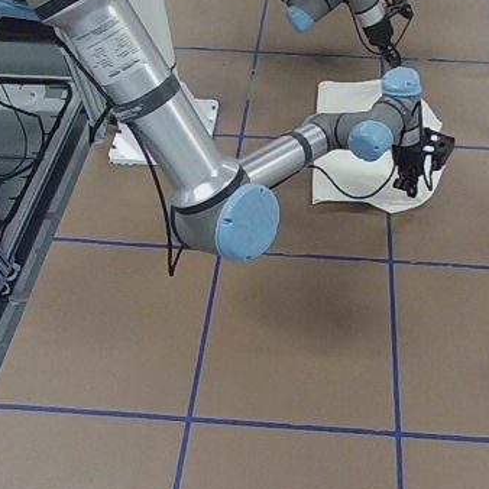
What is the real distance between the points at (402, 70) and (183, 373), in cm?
74.2
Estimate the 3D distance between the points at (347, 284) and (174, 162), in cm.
59.0
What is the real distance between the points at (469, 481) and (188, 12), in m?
1.70
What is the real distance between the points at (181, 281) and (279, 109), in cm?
64.3
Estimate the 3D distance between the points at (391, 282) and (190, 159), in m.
0.63
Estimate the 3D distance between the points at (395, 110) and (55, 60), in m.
0.81
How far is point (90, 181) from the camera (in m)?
1.38
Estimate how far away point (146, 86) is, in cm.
65.8
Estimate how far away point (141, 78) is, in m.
0.65
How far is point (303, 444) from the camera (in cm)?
99.9
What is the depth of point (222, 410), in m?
1.03
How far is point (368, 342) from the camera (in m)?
1.12
